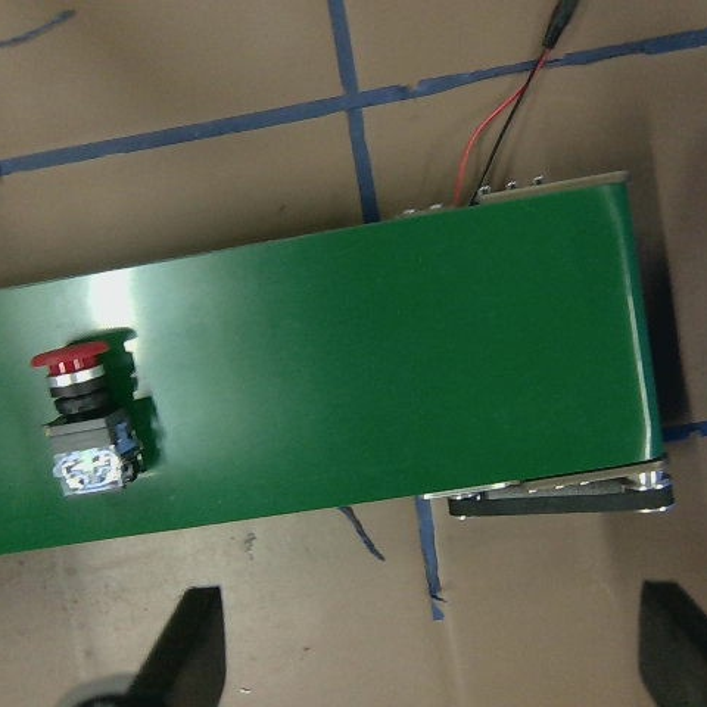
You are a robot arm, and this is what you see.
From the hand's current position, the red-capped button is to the left.
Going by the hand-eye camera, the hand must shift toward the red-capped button up.
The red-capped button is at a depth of 37 cm.
